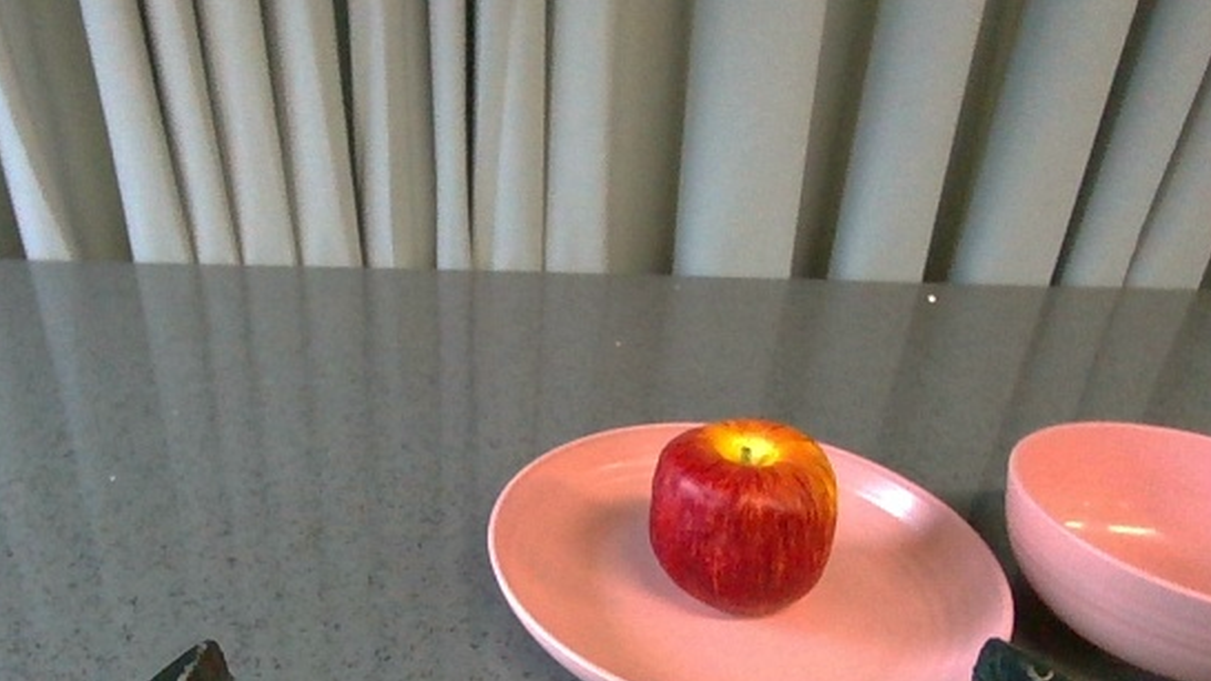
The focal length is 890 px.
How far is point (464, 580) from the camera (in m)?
0.364
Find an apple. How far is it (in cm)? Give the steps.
Location: (741, 486)
Endpoints: (744, 420), (744, 615)
Apparent span = 615 - 420 = 195 px
True span ≈ 7.3 cm
Depth = focal length × true span / apparent span = 890 × 7.3 / 195 = 33.3 cm
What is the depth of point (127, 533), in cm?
39.0
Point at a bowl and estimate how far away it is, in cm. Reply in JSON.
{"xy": [1112, 500], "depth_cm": 37.6}
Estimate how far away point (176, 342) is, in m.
0.580
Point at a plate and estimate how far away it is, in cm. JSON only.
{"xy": [870, 655], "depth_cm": 32.2}
